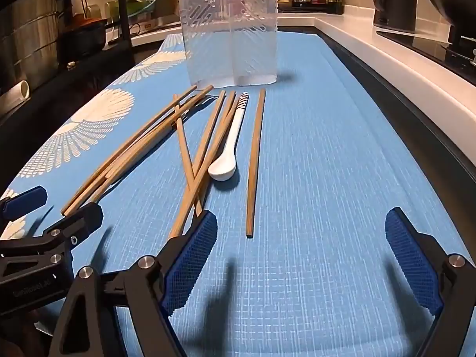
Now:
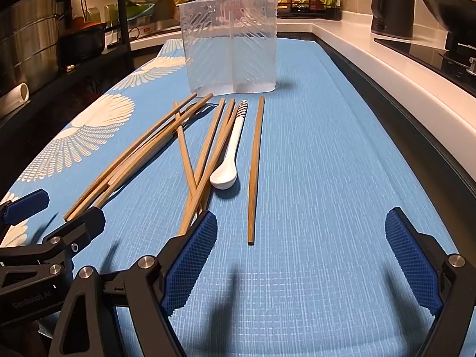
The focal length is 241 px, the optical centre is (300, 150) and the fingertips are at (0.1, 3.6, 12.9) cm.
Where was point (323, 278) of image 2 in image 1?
[324, 273]
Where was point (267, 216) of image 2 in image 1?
[267, 208]
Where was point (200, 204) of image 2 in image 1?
[197, 196]
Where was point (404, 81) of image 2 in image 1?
[408, 72]
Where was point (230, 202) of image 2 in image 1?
[228, 194]
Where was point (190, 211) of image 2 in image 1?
[187, 203]
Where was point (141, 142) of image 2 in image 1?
[140, 134]
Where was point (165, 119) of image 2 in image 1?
[164, 112]
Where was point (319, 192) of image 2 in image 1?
[320, 183]
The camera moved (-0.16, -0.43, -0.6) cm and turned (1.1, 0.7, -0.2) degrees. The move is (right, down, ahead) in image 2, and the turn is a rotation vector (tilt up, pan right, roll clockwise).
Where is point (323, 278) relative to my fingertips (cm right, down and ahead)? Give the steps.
In image 1: (324, 273)
Lens distortion: too large to triangulate
Depth by eye ≈ 13.1 cm
Right of the camera ≈ 1.4 cm
Down from the camera ≈ 7.8 cm
From the fingertips = (right, down, depth) − fingertips = (1.4, 7.8, 13.1) − (0.1, 3.6, 12.9) = (1.3, 4.2, 0.2) cm
Between the fingers? no
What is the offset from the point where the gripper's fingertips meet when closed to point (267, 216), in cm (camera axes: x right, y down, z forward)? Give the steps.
In image 1: (267, 208)
Lens distortion: small
With the camera's turn undone = (267, 208) rotated by (-1.1, -0.7, 0.2) degrees = (264, 213)
Shift in x = 264 − 267 = -3 px, too small to triangulate
Depth by eye ≈ 17.1 cm
Right of the camera = (x − centre x) × depth ÷ focal length = (267 − 300) × 17.1 ÷ 241 = -2.3 cm
Down from the camera = (y − centre y) × depth ÷ focal length = (216 − 150) × 17.1 ÷ 241 = 4.7 cm
From the fingertips = (right, down, depth) − fingertips = (-2.3, 4.7, 17.1) − (0.1, 3.6, 12.9) = (-2.4, 1.1, 4.2) cm
Between the fingers? no
